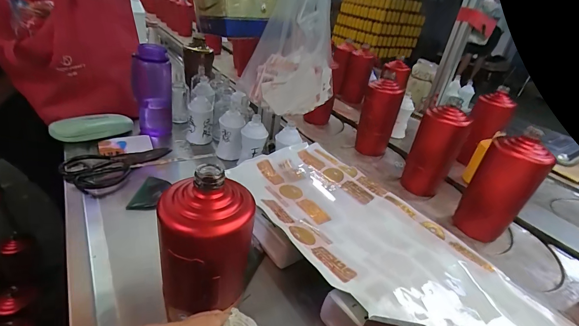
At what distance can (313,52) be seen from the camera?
0.525 metres

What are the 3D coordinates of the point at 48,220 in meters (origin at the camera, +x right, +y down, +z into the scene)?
(-1.127, 0.267, 1.389)

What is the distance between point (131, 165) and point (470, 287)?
0.592 meters

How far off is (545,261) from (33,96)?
3.313 feet

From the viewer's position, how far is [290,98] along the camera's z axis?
57.9 cm

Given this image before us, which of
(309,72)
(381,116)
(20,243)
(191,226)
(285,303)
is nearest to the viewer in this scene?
(191,226)

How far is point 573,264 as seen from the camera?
47.8 cm

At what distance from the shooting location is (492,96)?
69.2 centimetres

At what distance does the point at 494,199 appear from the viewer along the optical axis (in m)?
0.473

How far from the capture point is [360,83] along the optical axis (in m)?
1.076

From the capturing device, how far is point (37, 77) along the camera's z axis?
1.972 feet

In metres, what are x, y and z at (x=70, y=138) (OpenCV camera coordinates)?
(-0.429, -0.049, 0.581)

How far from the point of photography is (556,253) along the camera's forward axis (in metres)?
0.496

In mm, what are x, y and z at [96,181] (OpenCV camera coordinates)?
(-335, 32, 514)

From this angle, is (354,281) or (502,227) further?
(502,227)

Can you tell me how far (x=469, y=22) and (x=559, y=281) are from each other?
783 millimetres

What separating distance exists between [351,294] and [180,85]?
61.2cm

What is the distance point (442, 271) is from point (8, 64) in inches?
33.45

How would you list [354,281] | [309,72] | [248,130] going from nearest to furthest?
[354,281]
[309,72]
[248,130]

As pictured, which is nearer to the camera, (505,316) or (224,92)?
(505,316)

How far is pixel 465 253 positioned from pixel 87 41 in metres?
0.852

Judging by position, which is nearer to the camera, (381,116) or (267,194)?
(267,194)

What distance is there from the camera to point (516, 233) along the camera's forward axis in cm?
52.9
